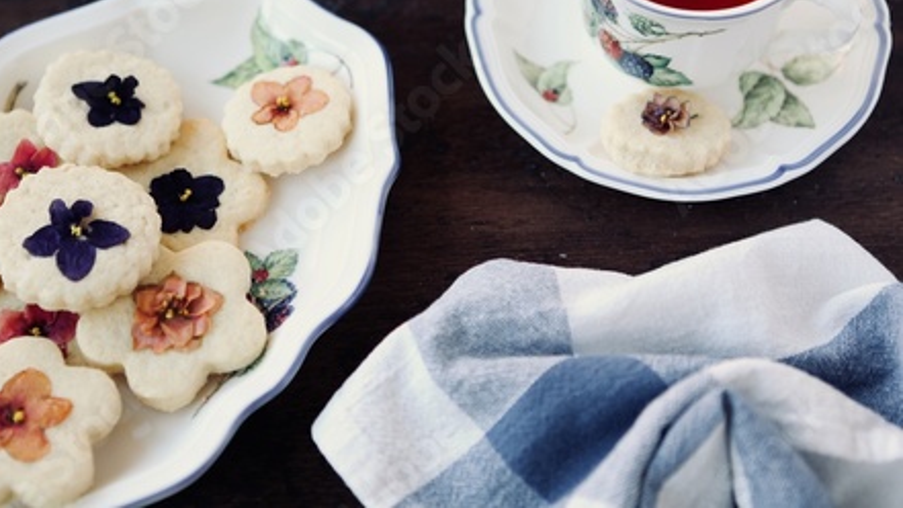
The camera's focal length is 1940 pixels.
Give the true size of the pressed edible flower near (74, 238) along its longest axis. [cm]
That's around 3.6 cm.
The length of the cookie on saucer near (666, 134) is what in cm?
About 4.6 cm.
how far apart the cookie on saucer near (666, 134) and the shortbread cookie near (179, 324)
[cm]
Best guess: 18.6 cm.
Let me know whether the shortbread cookie near (179, 324) exceeds 3.1 cm in width. Answer yes or no.
yes
